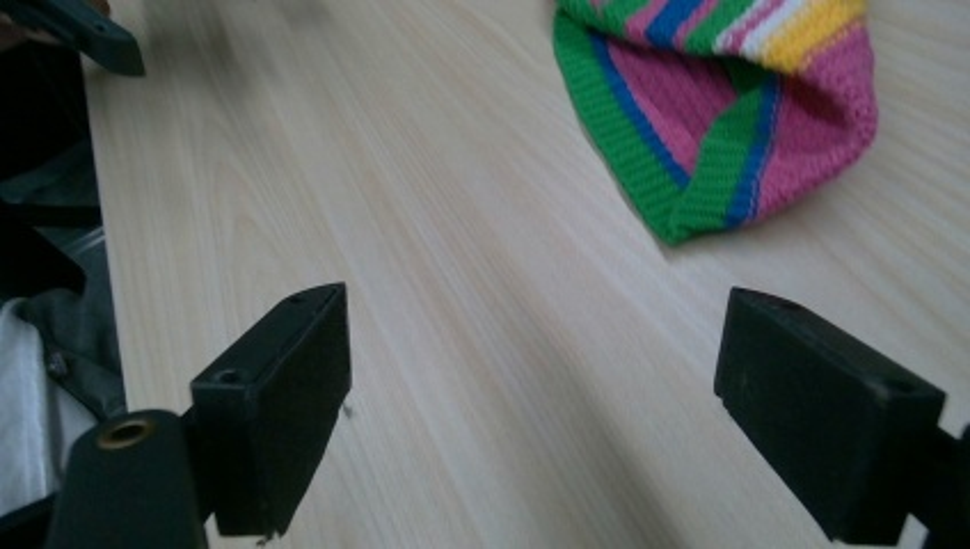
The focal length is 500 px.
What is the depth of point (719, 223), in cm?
16.6
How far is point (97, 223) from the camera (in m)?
1.257
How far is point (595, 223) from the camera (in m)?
0.188
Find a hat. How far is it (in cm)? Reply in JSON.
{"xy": [733, 104], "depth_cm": 19.0}
